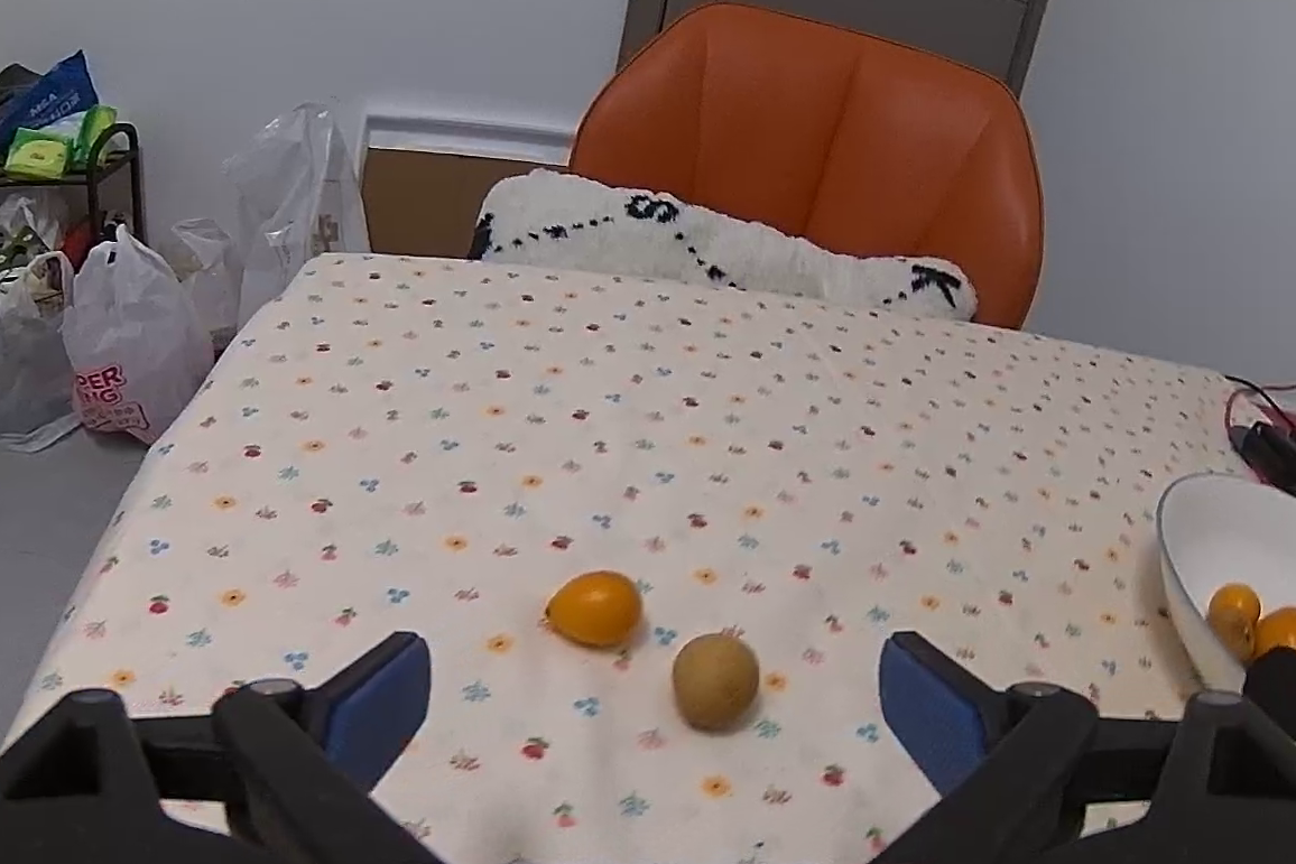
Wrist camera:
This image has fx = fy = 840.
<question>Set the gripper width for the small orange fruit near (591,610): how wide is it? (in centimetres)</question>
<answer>3.0</answer>
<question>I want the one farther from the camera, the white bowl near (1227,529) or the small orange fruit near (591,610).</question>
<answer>white bowl</answer>
